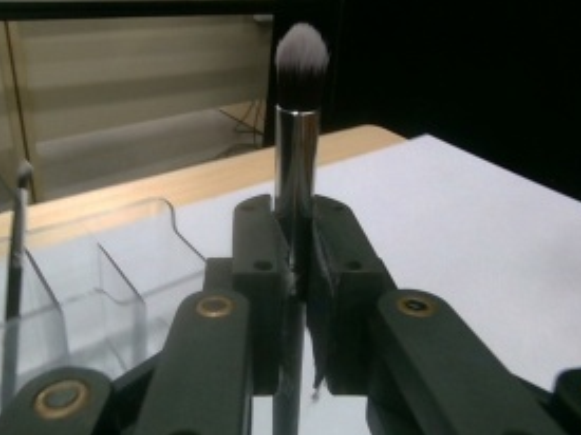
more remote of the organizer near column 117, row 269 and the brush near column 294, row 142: The organizer.
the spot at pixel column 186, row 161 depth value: 197.2 centimetres.
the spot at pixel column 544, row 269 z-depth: 46.8 centimetres.
